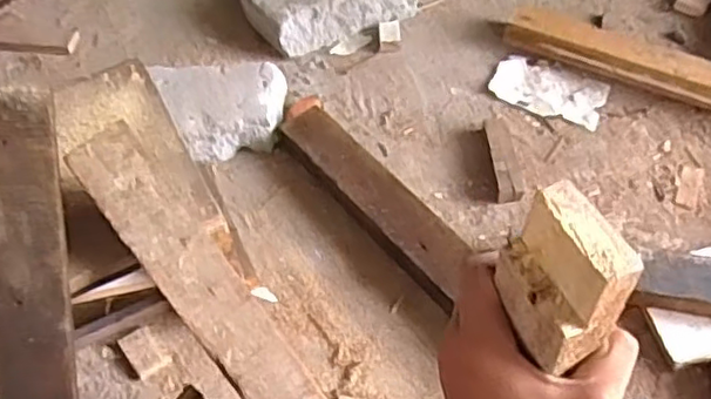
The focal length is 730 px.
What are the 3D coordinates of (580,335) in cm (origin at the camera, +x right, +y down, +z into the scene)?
(9.9, 6.0, 32.2)

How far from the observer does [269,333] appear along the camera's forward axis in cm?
61.5

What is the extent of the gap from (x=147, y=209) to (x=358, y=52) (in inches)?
20.33

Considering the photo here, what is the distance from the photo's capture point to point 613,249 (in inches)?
11.79

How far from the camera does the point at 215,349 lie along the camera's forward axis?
604 millimetres

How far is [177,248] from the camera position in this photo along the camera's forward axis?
60.2cm

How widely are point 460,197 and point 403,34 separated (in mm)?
283

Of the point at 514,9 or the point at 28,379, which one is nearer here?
the point at 28,379

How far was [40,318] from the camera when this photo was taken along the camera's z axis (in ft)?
1.889

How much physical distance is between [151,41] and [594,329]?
89.0 centimetres

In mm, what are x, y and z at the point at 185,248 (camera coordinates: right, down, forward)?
(-140, 40, 603)

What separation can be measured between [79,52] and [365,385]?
63.7cm

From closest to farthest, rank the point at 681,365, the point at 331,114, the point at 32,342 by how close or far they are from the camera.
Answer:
the point at 32,342, the point at 681,365, the point at 331,114

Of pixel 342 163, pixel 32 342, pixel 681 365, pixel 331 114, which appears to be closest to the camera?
pixel 32 342

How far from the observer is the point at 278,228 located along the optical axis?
0.882 meters

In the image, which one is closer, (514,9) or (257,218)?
(257,218)

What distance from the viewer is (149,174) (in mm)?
602

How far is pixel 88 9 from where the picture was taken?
1.099 m

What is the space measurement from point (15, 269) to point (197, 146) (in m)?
0.371

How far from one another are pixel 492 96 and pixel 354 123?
18.9cm

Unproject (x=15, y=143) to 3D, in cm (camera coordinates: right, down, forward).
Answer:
(-25.9, -4.3, 55.9)

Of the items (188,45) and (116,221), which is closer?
(116,221)

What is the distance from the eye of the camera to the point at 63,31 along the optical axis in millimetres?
1069
